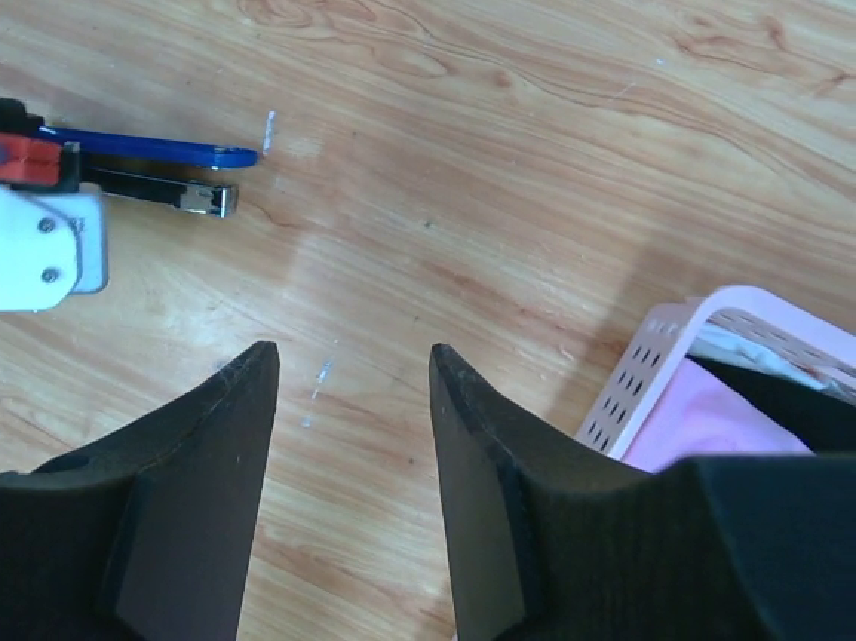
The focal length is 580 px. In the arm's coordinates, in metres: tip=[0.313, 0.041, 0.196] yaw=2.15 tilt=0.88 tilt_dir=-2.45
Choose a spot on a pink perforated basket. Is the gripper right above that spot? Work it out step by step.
Pink perforated basket: pixel (815, 344)
Going straight down, the gripper lands at: (406, 316)
Offset right in the image ≈ 0.167 m
Offset up in the image ≈ -0.004 m
Image right, in the arm's axes = (cos(yaw), sin(yaw)) = (cos(2.15), sin(2.15)) = (-0.547, 0.837)
Image up, in the arm's axes = (-sin(yaw), cos(yaw)) = (-0.837, -0.547)
Move = offset right * image right + offset up * image up = 0.167 * (-0.547, 0.837) + (-0.004) * (-0.837, -0.547) = (-0.088, 0.142) m
New position = tip + move = (0.313, 0.041) + (-0.088, 0.142) = (0.225, 0.183) m
Length of the move = sqrt((-0.088)^2 + 0.142^2) = 0.167 m
Lined up (within 0.02 m)? 0.167 >= 0.02, so no
